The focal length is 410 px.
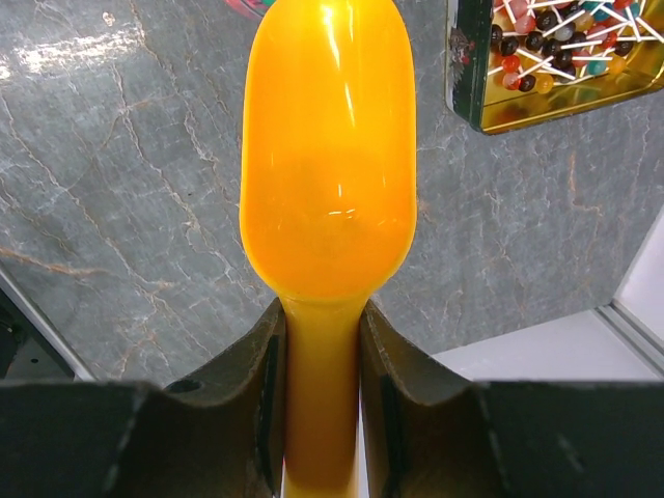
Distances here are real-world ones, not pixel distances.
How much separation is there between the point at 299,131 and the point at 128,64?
0.688 feet

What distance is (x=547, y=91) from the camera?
33.9 centimetres

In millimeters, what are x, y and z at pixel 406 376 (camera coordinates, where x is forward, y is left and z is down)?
(80, -15, 25)

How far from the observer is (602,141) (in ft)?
1.35

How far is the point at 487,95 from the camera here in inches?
13.45

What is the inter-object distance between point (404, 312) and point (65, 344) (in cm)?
36.9

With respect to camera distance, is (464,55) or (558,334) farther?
(558,334)

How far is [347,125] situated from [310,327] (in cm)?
6.1

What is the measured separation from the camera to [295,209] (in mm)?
120

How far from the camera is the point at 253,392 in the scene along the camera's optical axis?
70 mm

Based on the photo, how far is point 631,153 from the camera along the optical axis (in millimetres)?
433

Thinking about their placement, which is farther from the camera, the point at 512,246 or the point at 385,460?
the point at 512,246

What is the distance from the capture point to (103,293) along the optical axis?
371mm

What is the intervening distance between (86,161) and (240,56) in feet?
0.45

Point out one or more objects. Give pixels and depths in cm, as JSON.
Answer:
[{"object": "scoop", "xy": [327, 156], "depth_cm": 11.9}]

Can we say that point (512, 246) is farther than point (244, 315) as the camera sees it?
Yes

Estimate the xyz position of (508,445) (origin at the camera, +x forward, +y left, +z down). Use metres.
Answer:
(0.031, -0.014, 0.015)

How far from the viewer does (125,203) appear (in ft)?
1.06
